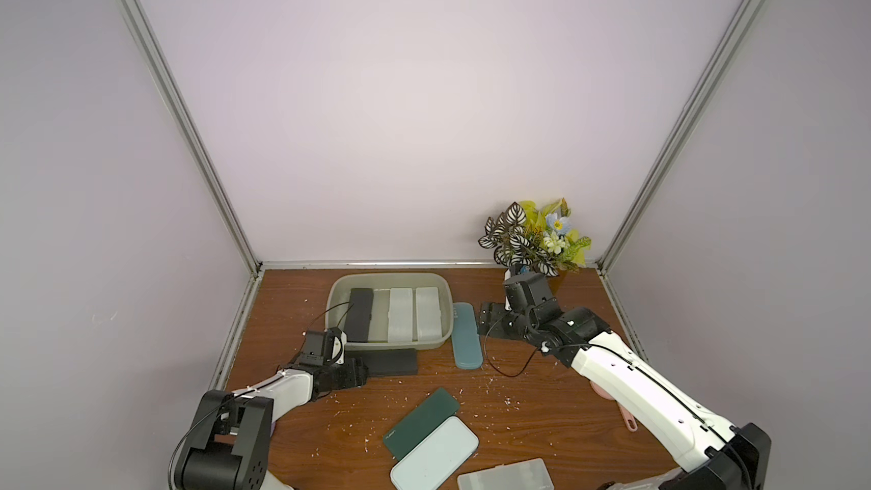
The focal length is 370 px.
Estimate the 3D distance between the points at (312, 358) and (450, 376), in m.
0.388
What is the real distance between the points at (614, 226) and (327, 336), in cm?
92.5
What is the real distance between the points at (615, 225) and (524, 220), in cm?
37.2
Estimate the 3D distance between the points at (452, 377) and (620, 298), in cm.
65.1
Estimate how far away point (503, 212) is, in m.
0.984
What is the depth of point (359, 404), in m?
0.931
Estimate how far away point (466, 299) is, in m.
1.101
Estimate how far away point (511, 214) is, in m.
0.977
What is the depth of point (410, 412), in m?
0.898
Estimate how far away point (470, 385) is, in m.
0.961
